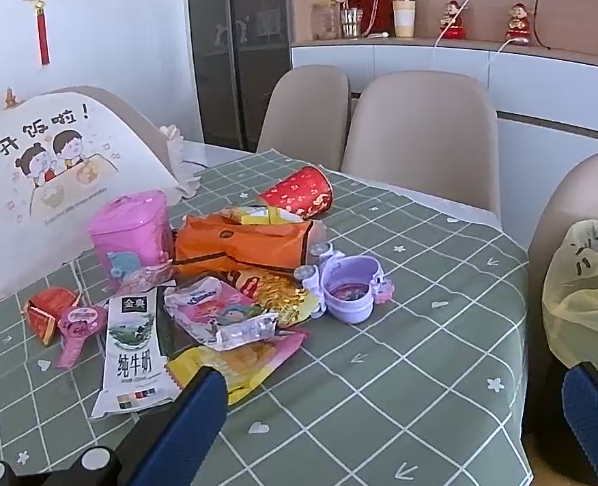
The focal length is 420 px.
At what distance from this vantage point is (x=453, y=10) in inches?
49.09

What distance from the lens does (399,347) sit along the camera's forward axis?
33.2 centimetres

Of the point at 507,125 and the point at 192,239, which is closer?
the point at 192,239

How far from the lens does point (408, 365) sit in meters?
0.314

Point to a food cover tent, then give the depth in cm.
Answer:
[43,190], 55.8 cm

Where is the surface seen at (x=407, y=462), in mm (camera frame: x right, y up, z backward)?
(65, -143, -239)

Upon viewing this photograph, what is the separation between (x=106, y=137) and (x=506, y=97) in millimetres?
1015

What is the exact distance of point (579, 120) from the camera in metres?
0.893

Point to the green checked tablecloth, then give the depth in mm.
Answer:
(343,436), 266 mm

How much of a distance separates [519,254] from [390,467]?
310 millimetres

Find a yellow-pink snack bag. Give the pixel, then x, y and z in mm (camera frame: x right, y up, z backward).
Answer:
(248, 361), at (-41, -89, -312)

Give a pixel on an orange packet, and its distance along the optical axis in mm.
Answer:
[241,245], 393 mm

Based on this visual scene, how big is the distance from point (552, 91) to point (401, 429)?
1042 mm

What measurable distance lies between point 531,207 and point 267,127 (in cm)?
93.7

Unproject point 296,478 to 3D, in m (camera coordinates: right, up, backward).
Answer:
(-0.008, -0.152, -0.243)

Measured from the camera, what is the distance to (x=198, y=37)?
203.9cm

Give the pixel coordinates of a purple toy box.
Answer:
[353, 286]

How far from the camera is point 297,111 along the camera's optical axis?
1.368 m

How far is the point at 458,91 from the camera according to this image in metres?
1.001

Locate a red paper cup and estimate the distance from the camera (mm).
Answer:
(299, 194), 524 mm

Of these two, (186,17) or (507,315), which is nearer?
(507,315)

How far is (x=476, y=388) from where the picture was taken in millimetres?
280

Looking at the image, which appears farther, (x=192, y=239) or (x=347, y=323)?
(x=192, y=239)
